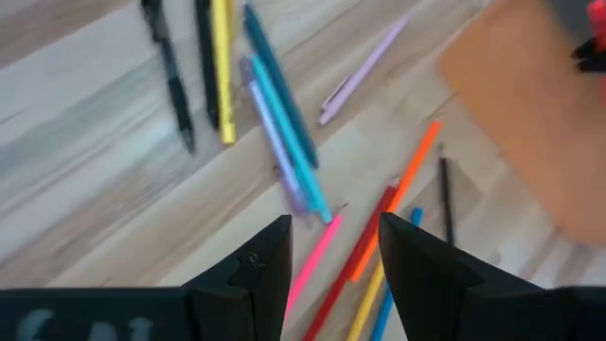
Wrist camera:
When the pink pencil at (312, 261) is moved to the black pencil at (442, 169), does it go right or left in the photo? right
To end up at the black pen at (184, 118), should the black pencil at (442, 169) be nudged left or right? left
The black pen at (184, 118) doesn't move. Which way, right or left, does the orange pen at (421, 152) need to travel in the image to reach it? left
